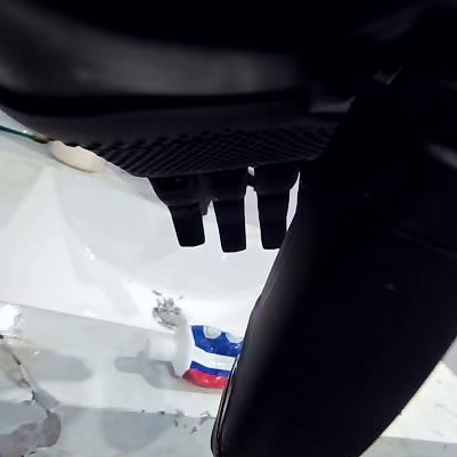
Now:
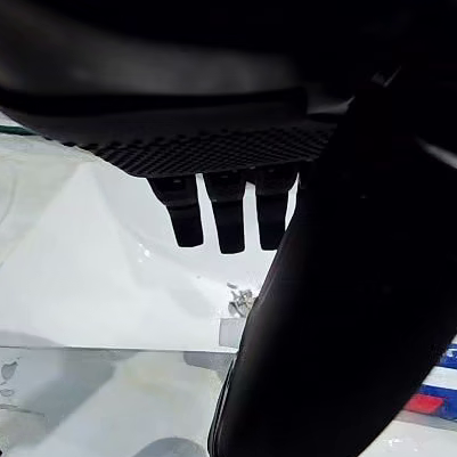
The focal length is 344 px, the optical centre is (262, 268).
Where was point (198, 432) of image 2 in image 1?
[142, 373]
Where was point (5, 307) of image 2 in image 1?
[3, 277]
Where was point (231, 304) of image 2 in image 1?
[155, 310]
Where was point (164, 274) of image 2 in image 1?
[103, 274]
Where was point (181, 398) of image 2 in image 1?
[131, 353]
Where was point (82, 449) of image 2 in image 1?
[70, 369]
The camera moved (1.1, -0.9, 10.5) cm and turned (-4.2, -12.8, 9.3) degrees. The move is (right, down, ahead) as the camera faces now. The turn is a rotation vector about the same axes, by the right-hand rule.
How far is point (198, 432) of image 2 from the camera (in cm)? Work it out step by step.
Same point in image 1: (142, 373)
Lens distortion: small
Without the rotation = (142, 373) rotated by (4.2, 12.8, -9.3) degrees = (240, 353)
Disparity in y = 353 - 432 = -79 px
Pixels from centre = 353 - 268 = 85 px
Depth = (focal length · move down - pixels from centre · move ahead) / disparity = (344 · (-0.9) - 85 · 10.5) / (-79) = (-309.6 - 892.5) / (-79) = -1202.1 / (-79) = 15.2 cm
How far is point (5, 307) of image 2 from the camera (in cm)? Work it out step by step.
Same point in image 1: (3, 277)
Lens distortion: small
Without the rotation = (3, 277) rotated by (4.2, 12.8, -9.3) degrees = (110, 283)
Disparity in x = 110 - 5 = 105 px
Pixels from centre = 110 - 262 = -152 px
Depth = (focal length · move right - pixels from centre · move ahead) / disparity = (344 · 1.1 - (-152) · 10.5) / 105 = (378.4 - (-1596)) / 105 = 1974.4 / 105 = 18.8 cm
